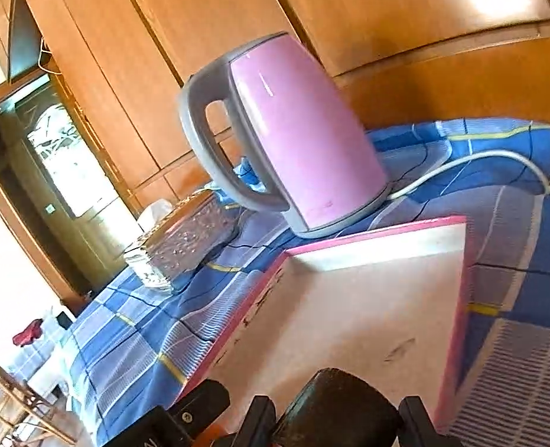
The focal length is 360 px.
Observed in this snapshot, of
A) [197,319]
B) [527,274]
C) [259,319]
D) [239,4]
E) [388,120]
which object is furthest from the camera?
[239,4]

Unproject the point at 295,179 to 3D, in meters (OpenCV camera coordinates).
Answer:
(0.022, -0.050, 0.408)

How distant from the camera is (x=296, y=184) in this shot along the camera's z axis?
0.410 m

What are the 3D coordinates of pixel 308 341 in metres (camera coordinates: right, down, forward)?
(0.025, 0.091, 0.270)

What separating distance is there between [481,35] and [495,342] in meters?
0.398

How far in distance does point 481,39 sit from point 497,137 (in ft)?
0.453

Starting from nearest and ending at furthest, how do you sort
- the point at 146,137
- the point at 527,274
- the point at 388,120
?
the point at 527,274 < the point at 388,120 < the point at 146,137

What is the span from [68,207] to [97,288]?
3.407 feet

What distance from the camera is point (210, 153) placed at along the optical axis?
0.376 meters

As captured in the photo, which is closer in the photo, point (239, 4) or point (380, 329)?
point (380, 329)

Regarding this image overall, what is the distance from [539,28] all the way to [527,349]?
0.396 meters

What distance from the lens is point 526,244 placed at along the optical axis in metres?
0.237

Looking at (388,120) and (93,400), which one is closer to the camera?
(93,400)

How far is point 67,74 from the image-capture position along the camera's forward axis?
1.252m

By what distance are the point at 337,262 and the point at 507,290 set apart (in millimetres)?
164

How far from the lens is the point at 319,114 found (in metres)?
0.389

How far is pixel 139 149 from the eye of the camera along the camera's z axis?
119.7 cm

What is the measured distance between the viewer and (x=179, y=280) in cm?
56.3

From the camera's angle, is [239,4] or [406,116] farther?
[239,4]

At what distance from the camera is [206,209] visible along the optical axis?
2.002 ft

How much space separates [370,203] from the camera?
1.349ft

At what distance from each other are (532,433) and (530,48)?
43.5 centimetres

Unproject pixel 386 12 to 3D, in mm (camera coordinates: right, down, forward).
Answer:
(139, -313, 441)
